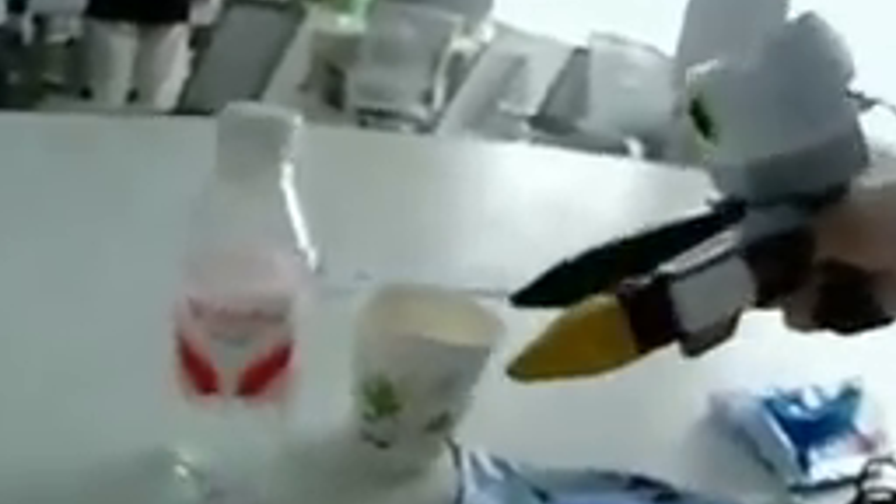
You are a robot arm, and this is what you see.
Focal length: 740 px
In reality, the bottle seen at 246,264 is 0.05 m wide.
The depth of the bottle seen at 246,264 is 0.28 m.
